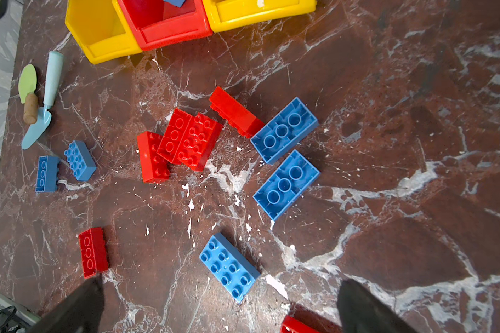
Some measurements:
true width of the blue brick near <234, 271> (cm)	3.7
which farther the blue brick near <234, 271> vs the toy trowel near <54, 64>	toy trowel
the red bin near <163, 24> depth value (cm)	32.0
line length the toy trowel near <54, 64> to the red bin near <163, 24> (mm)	300
